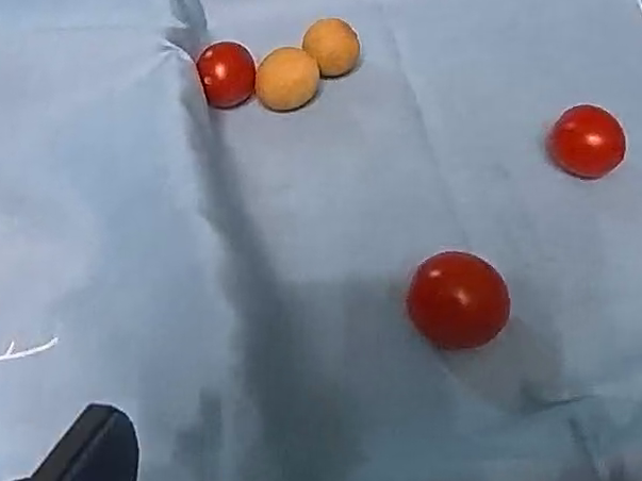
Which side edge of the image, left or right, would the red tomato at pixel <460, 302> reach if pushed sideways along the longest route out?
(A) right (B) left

B

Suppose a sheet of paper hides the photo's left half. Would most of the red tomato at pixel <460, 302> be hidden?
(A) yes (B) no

B

